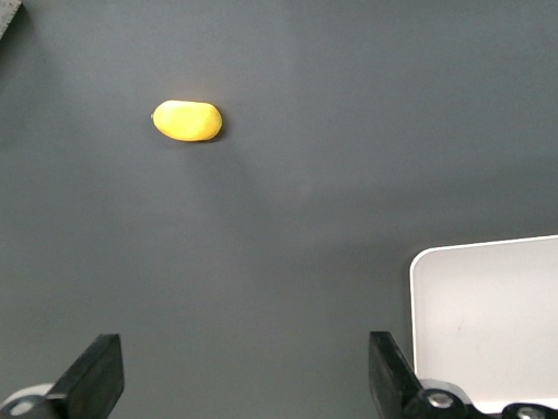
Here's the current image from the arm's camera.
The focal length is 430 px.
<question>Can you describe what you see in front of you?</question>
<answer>A yellow, lemon-like object lies toward the upper left, and part of a white tray with rounded corners shows at the lower right. The two black fingers of your gripper reach in from the bottom edge, and a bit of a light grey object shows in the top left corner.</answer>
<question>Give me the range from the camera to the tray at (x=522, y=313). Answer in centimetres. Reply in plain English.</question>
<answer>Looking through the camera, the tray at (x=522, y=313) is about 61.1 centimeters away.</answer>
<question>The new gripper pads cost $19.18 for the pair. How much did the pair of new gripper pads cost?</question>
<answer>$19.18</answer>
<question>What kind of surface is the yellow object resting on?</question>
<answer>A plain dark grey surface</answer>
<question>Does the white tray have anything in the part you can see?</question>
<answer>No, the visible part of the tray is empty.</answer>
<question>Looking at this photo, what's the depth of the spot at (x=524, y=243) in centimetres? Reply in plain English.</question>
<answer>Seen from the camera, the spot at (x=524, y=243) lies at a depth of 58.5 centimeters.</answer>
